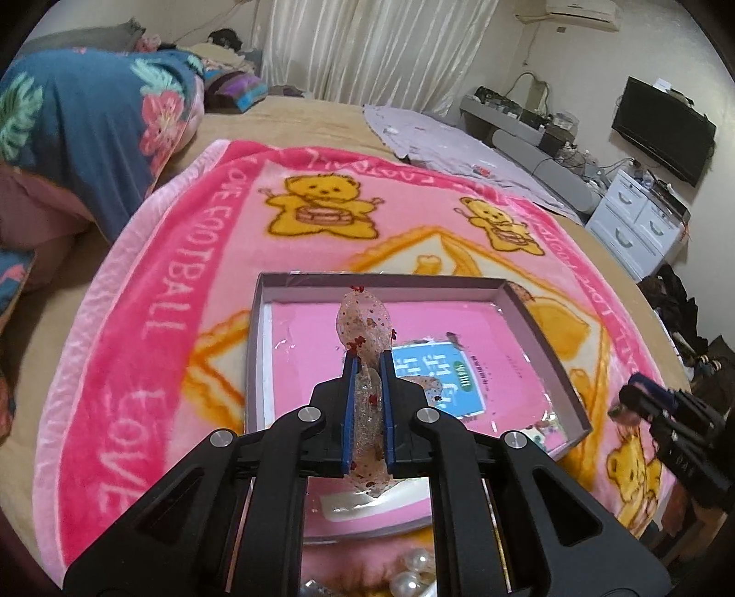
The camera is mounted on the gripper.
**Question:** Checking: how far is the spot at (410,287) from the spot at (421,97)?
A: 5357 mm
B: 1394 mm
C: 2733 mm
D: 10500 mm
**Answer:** C

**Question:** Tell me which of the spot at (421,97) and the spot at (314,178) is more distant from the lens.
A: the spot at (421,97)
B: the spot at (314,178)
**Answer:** A

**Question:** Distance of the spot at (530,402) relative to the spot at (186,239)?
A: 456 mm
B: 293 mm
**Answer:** A

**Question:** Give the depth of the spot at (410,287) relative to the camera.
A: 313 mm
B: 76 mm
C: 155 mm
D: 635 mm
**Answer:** A

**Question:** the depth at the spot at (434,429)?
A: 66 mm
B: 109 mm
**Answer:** A

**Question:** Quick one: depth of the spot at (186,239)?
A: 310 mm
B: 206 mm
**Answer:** A

